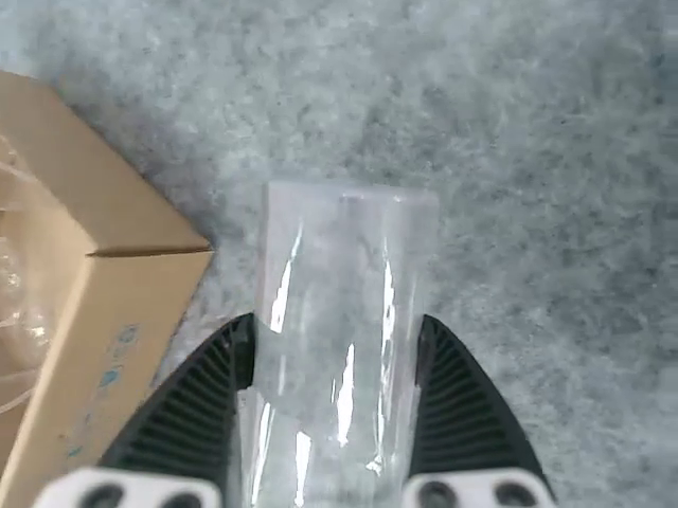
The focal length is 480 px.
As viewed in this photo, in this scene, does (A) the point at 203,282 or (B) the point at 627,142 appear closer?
(B) the point at 627,142

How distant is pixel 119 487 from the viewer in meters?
0.072

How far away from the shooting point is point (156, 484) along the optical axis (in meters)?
0.074

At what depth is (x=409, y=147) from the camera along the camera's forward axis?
0.147 m

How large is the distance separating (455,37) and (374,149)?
3.9 cm

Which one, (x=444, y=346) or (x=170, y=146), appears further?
(x=170, y=146)

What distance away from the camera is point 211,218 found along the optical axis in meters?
0.198

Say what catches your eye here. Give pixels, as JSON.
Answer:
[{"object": "clear bottle", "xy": [345, 265]}]

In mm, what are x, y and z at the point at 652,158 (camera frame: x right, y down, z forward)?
(76, -23, 115)

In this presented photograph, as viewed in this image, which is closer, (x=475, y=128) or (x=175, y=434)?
(x=175, y=434)

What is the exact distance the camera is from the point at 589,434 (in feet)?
0.428

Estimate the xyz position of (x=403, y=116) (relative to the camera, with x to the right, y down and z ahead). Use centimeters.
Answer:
(2.1, -4.2, 14.7)

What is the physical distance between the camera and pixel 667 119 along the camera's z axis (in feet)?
0.367

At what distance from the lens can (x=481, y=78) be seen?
133 mm

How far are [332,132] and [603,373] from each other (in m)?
0.107

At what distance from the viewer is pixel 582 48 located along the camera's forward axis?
119 millimetres

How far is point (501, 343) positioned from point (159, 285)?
119mm

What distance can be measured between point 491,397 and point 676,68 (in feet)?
0.282
